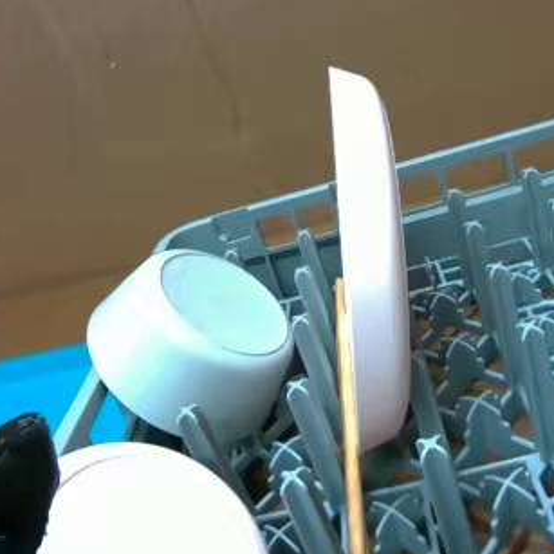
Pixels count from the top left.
Need the farther of the plate at pixel (x=365, y=253) and the bowl at pixel (x=193, y=343) from the camera.
=> the bowl
Would you say the bowl at pixel (x=193, y=343) is wider than 30 centimeters?
=> no
